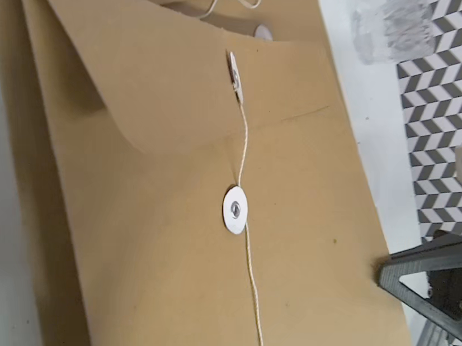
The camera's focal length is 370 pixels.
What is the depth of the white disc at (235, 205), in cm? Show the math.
Actual size ~ 2.2 cm
Edge pixels: (235, 186), (235, 233)
Apparent size = 233 - 186 = 47 px
Depth = focal length * actual size / apparent size = 370 * 2.2 / 47 = 17.3 cm
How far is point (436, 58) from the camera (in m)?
0.605
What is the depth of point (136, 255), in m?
0.134
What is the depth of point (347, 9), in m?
0.458
